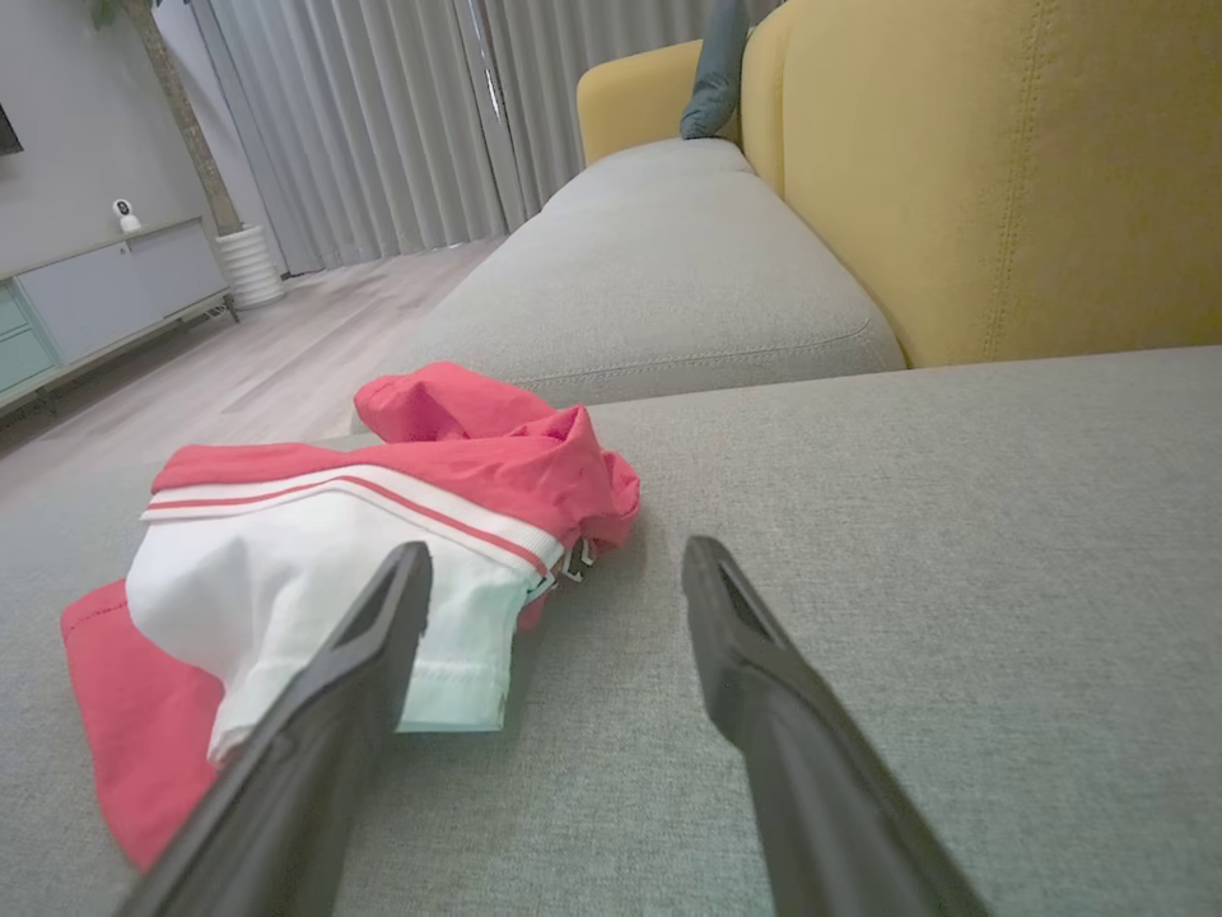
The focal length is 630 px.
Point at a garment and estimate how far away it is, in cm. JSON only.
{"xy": [488, 479], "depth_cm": 21.7}
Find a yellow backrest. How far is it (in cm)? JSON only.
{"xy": [1071, 167], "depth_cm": 39.1}
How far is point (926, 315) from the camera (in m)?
0.539
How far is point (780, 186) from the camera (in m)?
1.365
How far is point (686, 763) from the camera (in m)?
0.176
